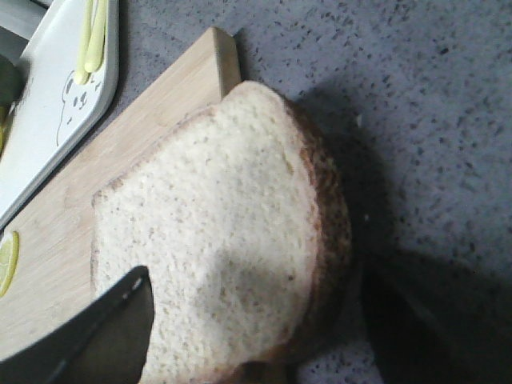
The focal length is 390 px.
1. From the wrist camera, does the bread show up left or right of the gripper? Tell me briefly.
Left, no doubt.
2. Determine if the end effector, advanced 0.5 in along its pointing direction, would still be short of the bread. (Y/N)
Y
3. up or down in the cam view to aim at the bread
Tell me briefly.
Up from the camera's view.
